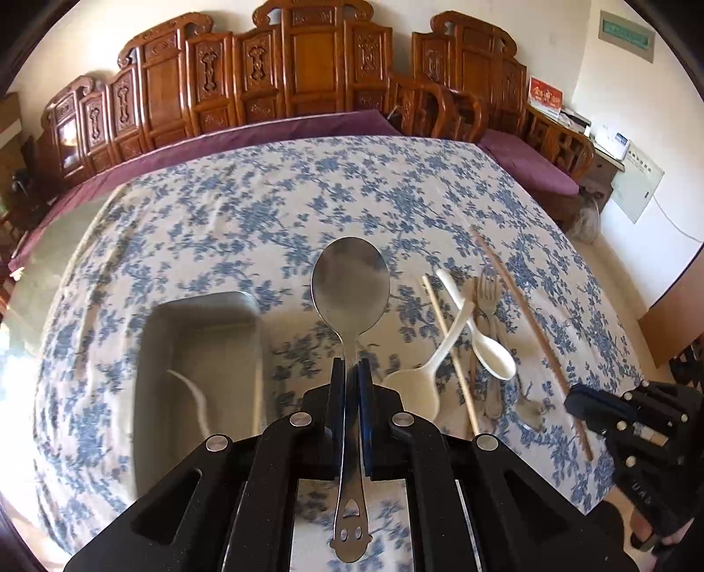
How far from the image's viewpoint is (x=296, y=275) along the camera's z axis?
0.31 meters

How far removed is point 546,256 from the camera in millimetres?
359

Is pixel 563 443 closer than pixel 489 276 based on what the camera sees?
Yes

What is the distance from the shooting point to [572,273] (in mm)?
343

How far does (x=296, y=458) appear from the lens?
0.07 m

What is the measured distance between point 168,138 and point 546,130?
1.88 m

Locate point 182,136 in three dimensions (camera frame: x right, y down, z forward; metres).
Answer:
(-0.788, -0.761, 0.907)

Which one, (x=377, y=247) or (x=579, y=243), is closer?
(x=377, y=247)

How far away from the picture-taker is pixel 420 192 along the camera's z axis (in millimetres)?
430

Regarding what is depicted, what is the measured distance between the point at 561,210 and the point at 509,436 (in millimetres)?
1160

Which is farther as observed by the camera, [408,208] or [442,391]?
[408,208]

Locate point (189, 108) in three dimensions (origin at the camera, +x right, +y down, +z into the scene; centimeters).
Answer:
(-73.3, -86.6, 82.7)

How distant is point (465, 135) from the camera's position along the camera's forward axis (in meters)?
0.75

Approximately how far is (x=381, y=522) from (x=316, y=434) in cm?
17.2

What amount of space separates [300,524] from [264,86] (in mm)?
1354

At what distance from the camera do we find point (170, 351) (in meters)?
0.24

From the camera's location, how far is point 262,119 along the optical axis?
3.174 feet
